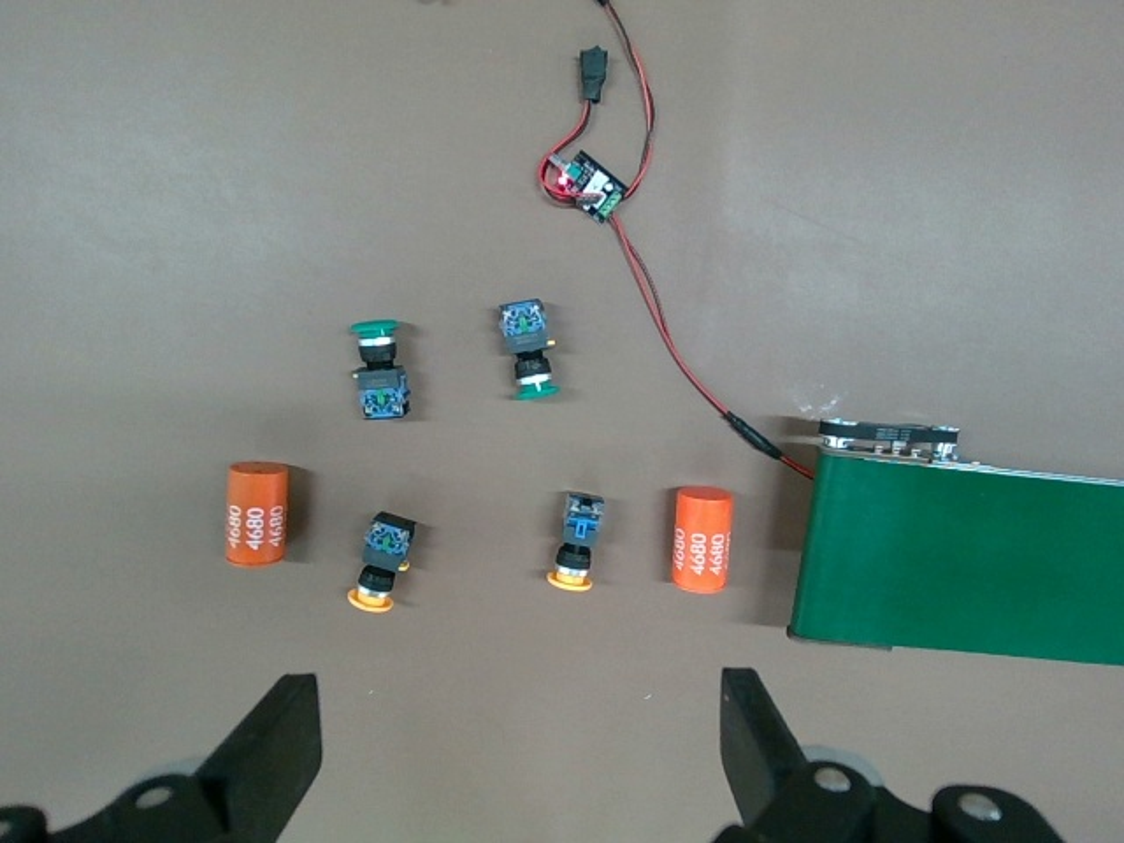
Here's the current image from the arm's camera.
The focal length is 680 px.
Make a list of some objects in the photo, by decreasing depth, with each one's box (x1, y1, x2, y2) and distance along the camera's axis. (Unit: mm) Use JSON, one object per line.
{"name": "orange cylinder", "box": [671, 486, 734, 594], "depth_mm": 550}
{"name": "orange cylinder", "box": [227, 462, 288, 567], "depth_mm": 548}
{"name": "small circuit board", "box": [564, 151, 627, 223], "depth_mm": 539}
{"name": "green box", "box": [790, 448, 1124, 664], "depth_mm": 530}
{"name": "black connector", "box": [580, 46, 608, 104], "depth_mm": 521}

